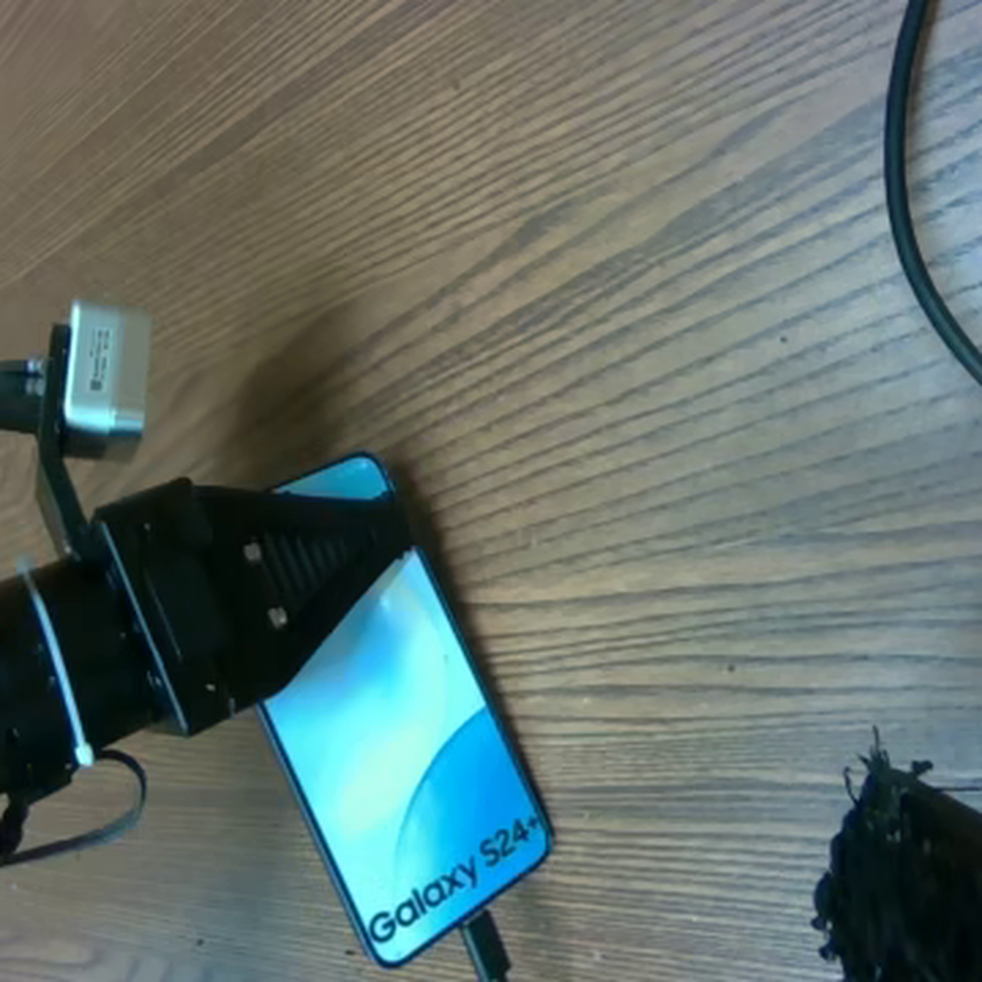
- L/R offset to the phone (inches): left 0.5
